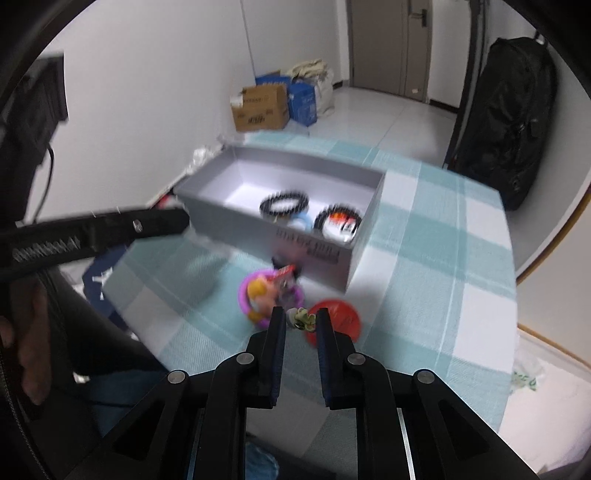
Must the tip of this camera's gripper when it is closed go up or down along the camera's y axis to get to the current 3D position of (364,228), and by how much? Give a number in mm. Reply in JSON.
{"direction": "up", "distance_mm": 57}

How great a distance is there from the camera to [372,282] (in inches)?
7.41

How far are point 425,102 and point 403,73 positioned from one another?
1.227ft

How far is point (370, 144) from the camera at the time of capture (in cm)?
113.3

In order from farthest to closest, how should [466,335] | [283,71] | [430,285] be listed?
1. [283,71]
2. [430,285]
3. [466,335]

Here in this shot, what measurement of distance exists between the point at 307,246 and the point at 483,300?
17.5 centimetres

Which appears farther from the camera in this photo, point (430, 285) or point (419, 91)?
point (419, 91)

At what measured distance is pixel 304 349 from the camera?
0.524ft

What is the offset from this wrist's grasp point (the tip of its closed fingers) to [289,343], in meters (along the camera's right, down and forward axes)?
(-0.010, 0.030, 0.034)

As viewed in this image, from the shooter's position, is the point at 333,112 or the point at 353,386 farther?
the point at 333,112

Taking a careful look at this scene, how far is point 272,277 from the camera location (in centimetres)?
17.1

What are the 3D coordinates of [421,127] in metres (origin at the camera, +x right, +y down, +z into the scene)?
(0.878, -0.935, 1.298)

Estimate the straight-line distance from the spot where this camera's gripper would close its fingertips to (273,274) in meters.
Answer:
0.061

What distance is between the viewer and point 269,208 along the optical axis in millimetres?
234

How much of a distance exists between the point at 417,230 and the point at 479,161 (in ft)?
1.100

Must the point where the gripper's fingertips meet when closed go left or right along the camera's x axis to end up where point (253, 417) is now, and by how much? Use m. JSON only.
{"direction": "left", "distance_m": 0.035}

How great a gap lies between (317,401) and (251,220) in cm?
14.0

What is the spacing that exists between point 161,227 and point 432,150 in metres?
1.446

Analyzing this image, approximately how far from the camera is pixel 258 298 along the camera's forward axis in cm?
17.0

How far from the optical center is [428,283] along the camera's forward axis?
0.181 metres

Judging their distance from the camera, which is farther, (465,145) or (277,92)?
(277,92)

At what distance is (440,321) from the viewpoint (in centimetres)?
15.9

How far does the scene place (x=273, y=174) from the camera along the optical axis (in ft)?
0.823

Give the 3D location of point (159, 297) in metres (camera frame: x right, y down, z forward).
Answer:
(-0.141, 0.041, 0.195)

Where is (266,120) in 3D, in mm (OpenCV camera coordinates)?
(-174, -679, 990)

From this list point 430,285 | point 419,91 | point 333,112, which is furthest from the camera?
point 419,91

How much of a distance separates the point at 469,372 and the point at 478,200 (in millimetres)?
232
